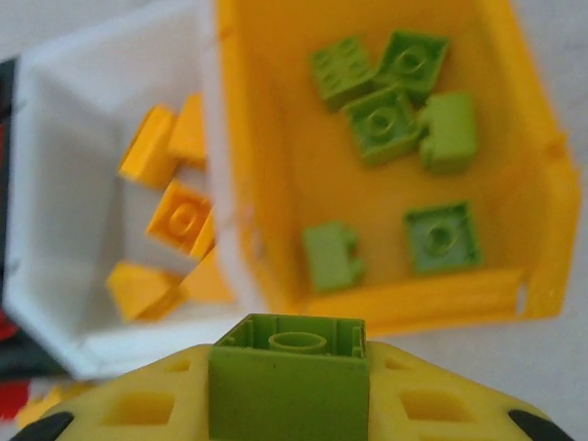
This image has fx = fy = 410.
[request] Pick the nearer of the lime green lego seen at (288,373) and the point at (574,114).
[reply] the lime green lego seen at (288,373)
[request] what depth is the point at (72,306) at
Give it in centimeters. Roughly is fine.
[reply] roughly 21 centimeters
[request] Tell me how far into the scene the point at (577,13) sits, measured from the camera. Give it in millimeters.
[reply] roughly 225 millimeters
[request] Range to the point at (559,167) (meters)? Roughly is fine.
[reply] roughly 0.14 meters
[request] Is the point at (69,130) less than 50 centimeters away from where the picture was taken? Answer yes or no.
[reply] yes
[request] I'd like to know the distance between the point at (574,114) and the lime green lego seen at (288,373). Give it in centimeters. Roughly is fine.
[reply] roughly 22 centimeters
